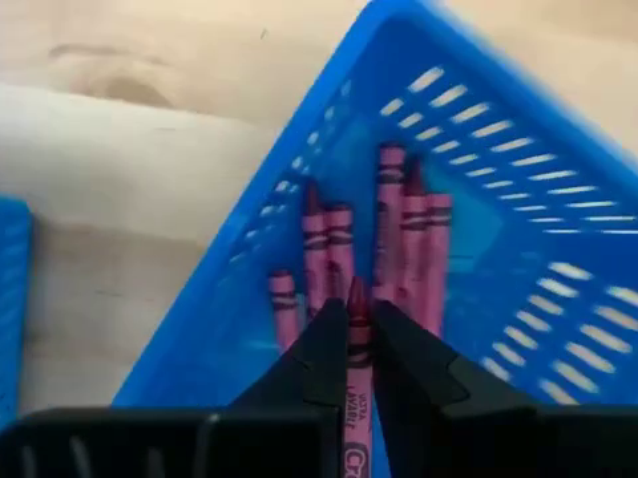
With the spot at (497, 94) set to zero depth, the spot at (25, 247) sits at 42 millimeters.
The spot at (7, 134) lies at roughly 140 millimeters from the camera.
Measured from the camera, the spot at (404, 163) is 146 millimeters away.
The spot at (394, 84) is at a depth of 118 millimeters.
The spot at (332, 254) has a depth from the camera of 141 millimeters.
Between the spot at (497, 94) and the spot at (394, 84), the distance is 31 millimeters.
The direct distance between the spot at (588, 233) and the spot at (404, 163) works out to 61 millimeters.
The spot at (588, 233) lies at roughly 134 millimeters from the camera.
